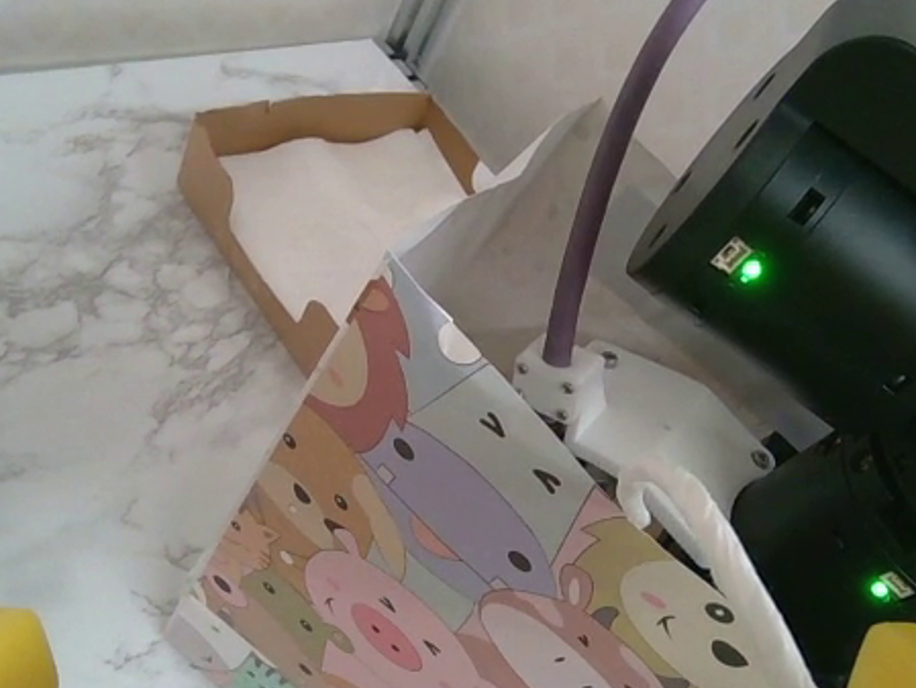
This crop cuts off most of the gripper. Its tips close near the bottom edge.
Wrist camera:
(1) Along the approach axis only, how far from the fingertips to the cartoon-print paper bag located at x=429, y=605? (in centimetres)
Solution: Roughly 10.0 cm ahead of the tips.
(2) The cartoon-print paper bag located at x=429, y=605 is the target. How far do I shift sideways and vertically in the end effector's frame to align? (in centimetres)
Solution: The gripper should go 0.7 cm to the left and 8.6 cm down.
